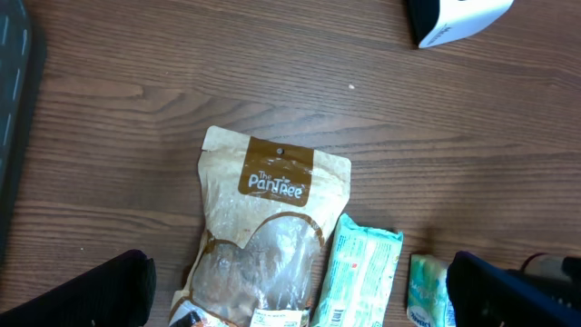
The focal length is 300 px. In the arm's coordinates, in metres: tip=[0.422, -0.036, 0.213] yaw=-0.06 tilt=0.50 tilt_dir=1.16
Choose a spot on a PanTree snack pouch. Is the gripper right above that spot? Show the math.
PanTree snack pouch: pixel (277, 185)
Spot straight below the gripper: (253, 201)
Error right in the picture ≈ 0.023 m
Error up in the picture ≈ 0.014 m
Picture right, in the arm's axes = (cos(yaw), sin(yaw)) = (cos(-0.06), sin(-0.06)) = (0.998, -0.060)
Picture up, in the arm's axes = (-sin(yaw), cos(yaw)) = (0.060, 0.998)
Move = error right × picture right + error up × picture up = 0.023 × (0.998, -0.060) + 0.014 × (0.060, 0.998) = (0.024, 0.013) m
Target = tip + move = (0.422, -0.036) + (0.024, 0.013) = (0.446, -0.023) m
Length of the move = √(0.024² + 0.013²) = 0.027 m
Lined up (within 0.02 m)? 0.027 ≥ 0.02, so no
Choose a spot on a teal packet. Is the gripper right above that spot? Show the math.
Teal packet: pixel (366, 251)
Spot straight below the gripper: (253, 201)
Error right in the picture ≈ 0.116 m
Error up in the picture ≈ -0.053 m
Picture right, in the arm's axes = (cos(yaw), sin(yaw)) = (cos(-0.06), sin(-0.06)) = (0.998, -0.060)
Picture up, in the arm's axes = (-sin(yaw), cos(yaw)) = (0.060, 0.998)
Move = error right × picture right + error up × picture up = 0.116 × (0.998, -0.060) + (-0.053) × (0.060, 0.998) = (0.113, -0.060) m
Target = tip + move = (0.422, -0.036) + (0.113, -0.060) = (0.535, -0.096) m
Length of the move = √(0.113² + (-0.060)²) = 0.128 m
Lined up (within 0.02 m)? 0.128 ≥ 0.02, so no
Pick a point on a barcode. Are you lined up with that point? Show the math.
Barcode: pixel (338, 312)
Spot straight below the gripper: (253, 201)
Error right in the picture ≈ 0.088 m
Error up in the picture ≈ -0.118 m
Picture right, in the arm's axes = (cos(yaw), sin(yaw)) = (cos(-0.06), sin(-0.06)) = (0.998, -0.060)
Picture up, in the arm's axes = (-sin(yaw), cos(yaw)) = (0.060, 0.998)
Move = error right × picture right + error up × picture up = 0.088 × (0.998, -0.060) + (-0.118) × (0.060, 0.998) = (0.081, -0.123) m
Target = tip + move = (0.422, -0.036) + (0.081, -0.123) = (0.503, -0.159) m
Length of the move = √(0.081² + (-0.123)²) = 0.147 m
Lined up (within 0.02 m)? 0.147 ≥ 0.02, so no
